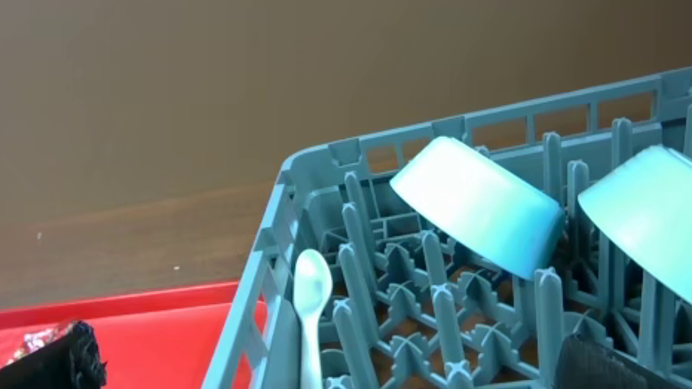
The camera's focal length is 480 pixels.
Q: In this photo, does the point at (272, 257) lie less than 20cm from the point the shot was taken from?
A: no
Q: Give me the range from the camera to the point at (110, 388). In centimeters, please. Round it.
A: Depth: 38cm.
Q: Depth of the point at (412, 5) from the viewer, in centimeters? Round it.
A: About 53cm.
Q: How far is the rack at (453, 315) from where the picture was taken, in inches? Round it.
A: Approximately 10in.
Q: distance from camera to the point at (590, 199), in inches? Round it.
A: I'd say 11in.
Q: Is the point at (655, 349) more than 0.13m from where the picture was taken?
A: yes
